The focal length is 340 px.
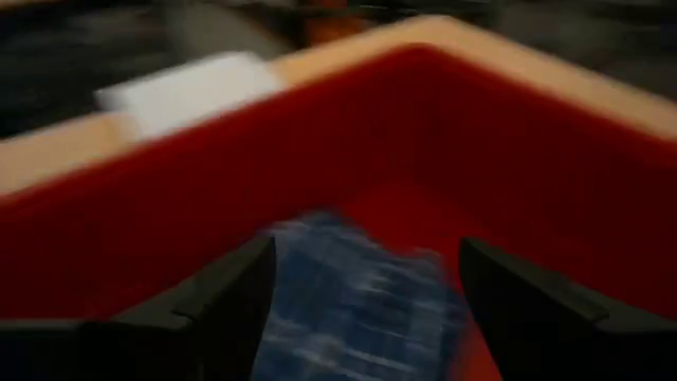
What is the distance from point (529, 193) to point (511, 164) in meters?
0.039

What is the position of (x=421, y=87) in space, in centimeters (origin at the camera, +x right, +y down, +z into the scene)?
(10.1, -13.5, 42.9)

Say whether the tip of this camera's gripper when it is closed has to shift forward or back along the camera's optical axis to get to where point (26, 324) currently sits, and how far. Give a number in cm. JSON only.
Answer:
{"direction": "back", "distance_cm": 7.5}

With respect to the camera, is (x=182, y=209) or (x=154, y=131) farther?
(x=154, y=131)

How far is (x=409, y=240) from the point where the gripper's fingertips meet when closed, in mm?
346

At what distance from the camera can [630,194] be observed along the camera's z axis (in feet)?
1.053

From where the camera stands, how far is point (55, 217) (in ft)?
0.914

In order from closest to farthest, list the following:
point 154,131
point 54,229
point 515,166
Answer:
point 54,229, point 515,166, point 154,131

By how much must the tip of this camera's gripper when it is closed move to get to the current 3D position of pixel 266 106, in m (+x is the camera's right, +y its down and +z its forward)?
(-0.085, -0.108, 0.235)

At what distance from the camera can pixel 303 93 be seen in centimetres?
35.9

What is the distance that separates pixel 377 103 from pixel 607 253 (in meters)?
0.304

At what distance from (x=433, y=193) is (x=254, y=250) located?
1.435 feet

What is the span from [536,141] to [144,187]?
0.393m

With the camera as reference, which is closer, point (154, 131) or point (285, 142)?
point (285, 142)

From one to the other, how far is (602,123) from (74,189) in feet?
1.519

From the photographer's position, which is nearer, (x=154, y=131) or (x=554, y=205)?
(x=554, y=205)

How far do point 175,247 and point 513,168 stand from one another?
1.269 feet

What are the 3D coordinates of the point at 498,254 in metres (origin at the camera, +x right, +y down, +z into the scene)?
(0.042, 0.016, 0.091)

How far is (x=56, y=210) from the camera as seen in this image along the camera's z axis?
27.7 centimetres

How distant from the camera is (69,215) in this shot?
28.3cm

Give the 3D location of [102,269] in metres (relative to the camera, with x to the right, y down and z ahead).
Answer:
(-0.227, 0.071, 0.323)

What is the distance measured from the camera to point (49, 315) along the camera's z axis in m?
0.310

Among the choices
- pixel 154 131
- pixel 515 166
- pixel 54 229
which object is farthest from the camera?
pixel 154 131

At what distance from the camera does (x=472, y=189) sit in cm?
45.4

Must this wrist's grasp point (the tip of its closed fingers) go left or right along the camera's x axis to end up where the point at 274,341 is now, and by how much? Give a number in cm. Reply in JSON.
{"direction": "left", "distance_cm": 7.0}

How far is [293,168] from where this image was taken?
40.3cm

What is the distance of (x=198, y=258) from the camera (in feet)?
1.271
